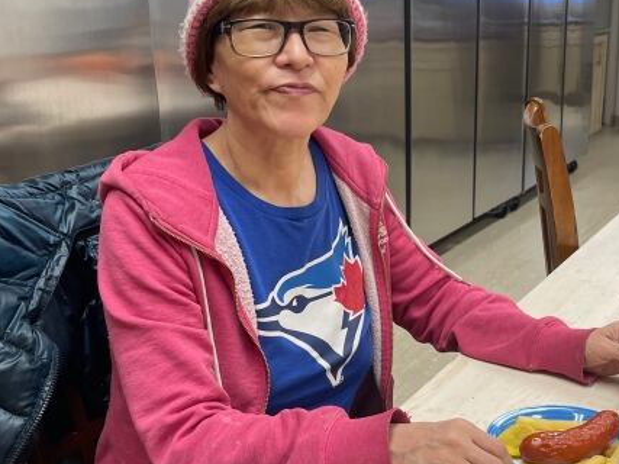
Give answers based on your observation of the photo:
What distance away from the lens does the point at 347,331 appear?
1181 millimetres

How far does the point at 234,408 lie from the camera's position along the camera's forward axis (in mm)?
1049

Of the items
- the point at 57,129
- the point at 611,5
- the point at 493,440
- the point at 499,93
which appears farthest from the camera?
the point at 611,5

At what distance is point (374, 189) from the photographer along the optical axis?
1258mm

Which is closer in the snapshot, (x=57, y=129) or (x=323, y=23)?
(x=323, y=23)

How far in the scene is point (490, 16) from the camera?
13.8ft

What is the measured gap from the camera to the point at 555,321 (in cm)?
109

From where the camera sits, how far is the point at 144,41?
2.33 meters

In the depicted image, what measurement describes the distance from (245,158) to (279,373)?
0.30 meters

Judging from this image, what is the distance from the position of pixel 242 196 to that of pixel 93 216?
7.9 inches

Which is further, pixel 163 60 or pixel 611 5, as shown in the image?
pixel 611 5

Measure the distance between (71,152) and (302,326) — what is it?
126cm

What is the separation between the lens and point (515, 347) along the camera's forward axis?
1.09 meters

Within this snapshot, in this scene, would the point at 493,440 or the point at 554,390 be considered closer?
the point at 493,440

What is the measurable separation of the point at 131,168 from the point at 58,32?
46.9 inches

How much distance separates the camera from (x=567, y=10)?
527cm

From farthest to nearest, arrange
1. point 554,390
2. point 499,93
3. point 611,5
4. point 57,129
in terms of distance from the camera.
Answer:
point 611,5 → point 499,93 → point 57,129 → point 554,390

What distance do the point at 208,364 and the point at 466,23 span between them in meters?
3.34

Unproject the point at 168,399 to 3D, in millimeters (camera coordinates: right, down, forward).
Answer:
(-151, 181, 917)

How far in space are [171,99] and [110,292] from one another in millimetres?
1539

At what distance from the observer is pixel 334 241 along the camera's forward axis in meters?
1.20

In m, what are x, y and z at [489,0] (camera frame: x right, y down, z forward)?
(0.91, -1.16, 4.17)

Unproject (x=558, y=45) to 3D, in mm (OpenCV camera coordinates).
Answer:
(1579, -1181, 5202)
